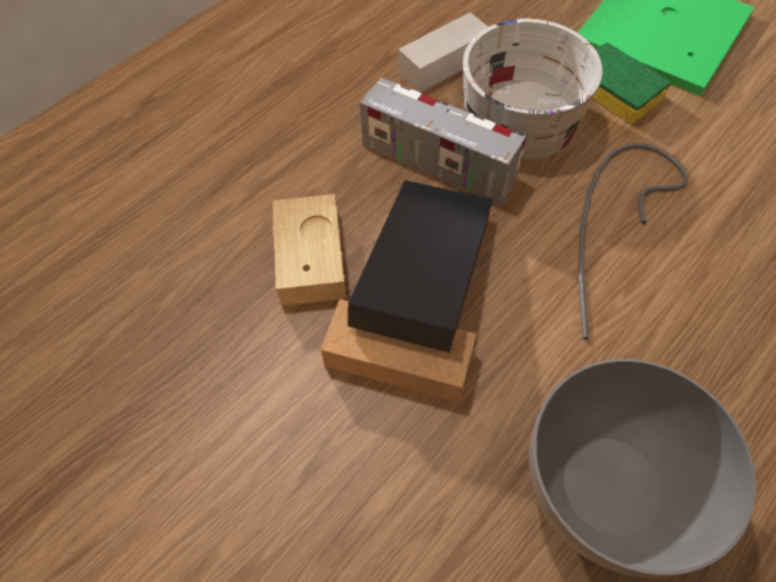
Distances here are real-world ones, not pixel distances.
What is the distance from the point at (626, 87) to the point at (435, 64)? about 20.1 centimeters
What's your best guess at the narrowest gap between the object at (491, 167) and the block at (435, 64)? about 5.6 centimeters
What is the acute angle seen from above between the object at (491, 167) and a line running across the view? about 31°
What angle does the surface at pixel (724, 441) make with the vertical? about 7°
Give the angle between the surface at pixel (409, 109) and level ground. about 0°
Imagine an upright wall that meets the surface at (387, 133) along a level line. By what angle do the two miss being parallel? about 0°
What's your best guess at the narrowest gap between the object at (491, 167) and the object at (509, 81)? about 1.2 centimeters
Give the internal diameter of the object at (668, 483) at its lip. about 14.1 centimeters
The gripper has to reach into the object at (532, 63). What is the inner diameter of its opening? about 12.5 centimeters
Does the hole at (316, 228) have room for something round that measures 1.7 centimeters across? yes
